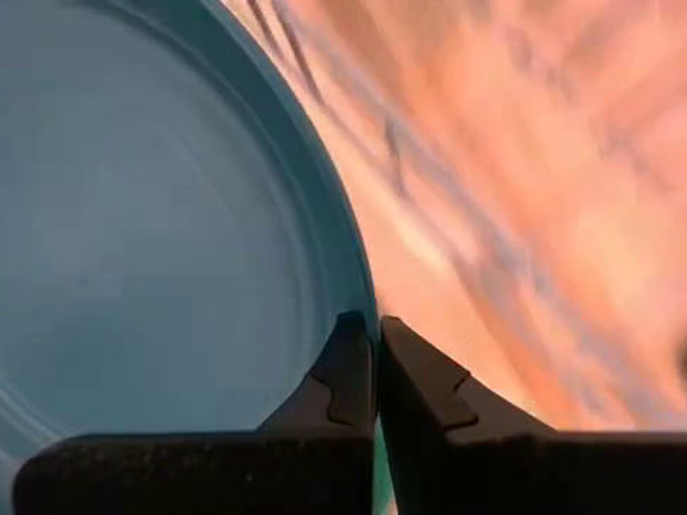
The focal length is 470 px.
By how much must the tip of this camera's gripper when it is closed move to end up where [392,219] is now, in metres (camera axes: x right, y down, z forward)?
(0.023, -0.044, 0.189)

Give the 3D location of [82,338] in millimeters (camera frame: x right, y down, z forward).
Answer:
(-80, 25, 139)

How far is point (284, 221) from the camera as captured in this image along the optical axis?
12.2 centimetres

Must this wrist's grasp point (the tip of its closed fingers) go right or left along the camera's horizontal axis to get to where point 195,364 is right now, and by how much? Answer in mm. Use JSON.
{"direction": "left", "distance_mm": 52}

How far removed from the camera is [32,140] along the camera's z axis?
0.126 metres

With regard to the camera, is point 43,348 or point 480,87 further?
point 480,87

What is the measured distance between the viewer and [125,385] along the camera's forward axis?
0.141 meters

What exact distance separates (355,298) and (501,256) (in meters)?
0.199

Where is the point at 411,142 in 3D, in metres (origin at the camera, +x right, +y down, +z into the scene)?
(0.044, -0.075, 0.302)

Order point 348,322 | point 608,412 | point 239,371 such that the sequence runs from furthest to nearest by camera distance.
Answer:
1. point 608,412
2. point 239,371
3. point 348,322

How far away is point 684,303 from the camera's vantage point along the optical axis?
0.273 m

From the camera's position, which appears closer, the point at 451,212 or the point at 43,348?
the point at 43,348

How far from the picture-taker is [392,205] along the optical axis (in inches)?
11.78

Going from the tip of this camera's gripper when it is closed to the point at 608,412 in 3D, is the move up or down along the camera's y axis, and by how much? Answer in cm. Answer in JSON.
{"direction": "down", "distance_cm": 7.1}

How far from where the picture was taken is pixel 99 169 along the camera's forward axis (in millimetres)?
125

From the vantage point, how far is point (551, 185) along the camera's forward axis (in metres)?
0.289

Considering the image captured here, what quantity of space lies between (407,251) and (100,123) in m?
0.205

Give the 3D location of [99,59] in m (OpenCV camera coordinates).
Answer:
(-0.062, -0.051, 0.116)

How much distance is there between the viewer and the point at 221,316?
0.131m

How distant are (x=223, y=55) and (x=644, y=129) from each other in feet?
0.916

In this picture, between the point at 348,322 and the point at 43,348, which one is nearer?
the point at 348,322

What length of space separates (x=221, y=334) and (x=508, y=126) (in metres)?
0.240

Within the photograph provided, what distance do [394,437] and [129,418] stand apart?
0.098 meters

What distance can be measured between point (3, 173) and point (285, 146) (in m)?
0.084

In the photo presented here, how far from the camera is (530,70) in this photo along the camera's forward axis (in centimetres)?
29.8

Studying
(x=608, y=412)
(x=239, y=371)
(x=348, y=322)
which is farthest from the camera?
(x=608, y=412)

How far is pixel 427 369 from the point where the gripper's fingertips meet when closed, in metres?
0.032
